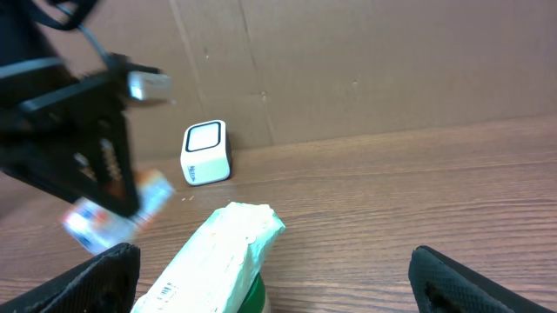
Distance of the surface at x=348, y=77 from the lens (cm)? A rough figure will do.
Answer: About 56 centimeters.
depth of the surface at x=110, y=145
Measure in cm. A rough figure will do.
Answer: About 20 centimeters.
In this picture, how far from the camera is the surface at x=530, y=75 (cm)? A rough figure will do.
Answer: About 49 centimeters.
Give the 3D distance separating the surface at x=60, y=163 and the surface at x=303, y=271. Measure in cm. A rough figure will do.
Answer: About 25 centimeters.
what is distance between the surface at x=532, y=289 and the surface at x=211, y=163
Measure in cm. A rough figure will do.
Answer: About 46 centimeters.
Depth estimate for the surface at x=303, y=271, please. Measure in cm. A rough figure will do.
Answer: About 32 centimeters.
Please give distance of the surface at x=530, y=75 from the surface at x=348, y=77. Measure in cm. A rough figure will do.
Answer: About 31 centimeters.
